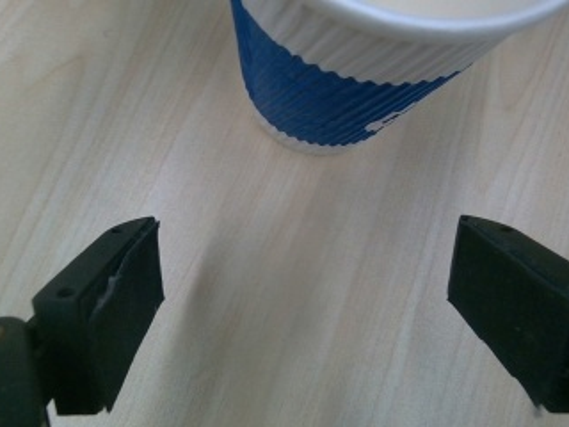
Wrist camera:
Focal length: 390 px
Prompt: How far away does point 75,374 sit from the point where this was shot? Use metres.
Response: Around 0.064 metres.

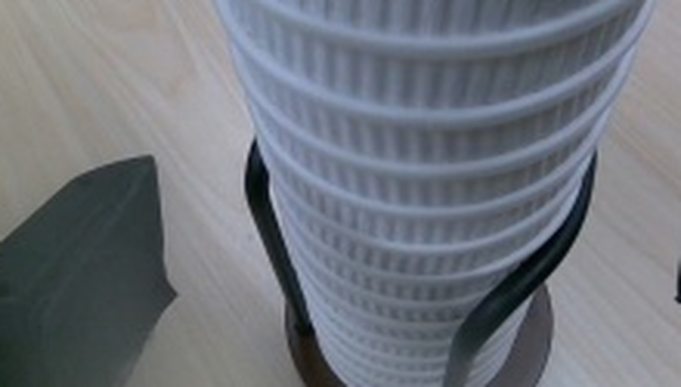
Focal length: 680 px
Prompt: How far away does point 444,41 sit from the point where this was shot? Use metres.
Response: Around 0.090 metres.

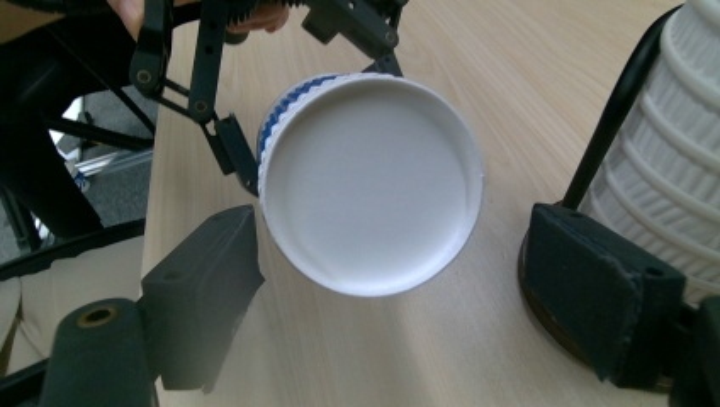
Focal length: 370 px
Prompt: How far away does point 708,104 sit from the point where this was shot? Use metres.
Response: Around 0.093 metres.

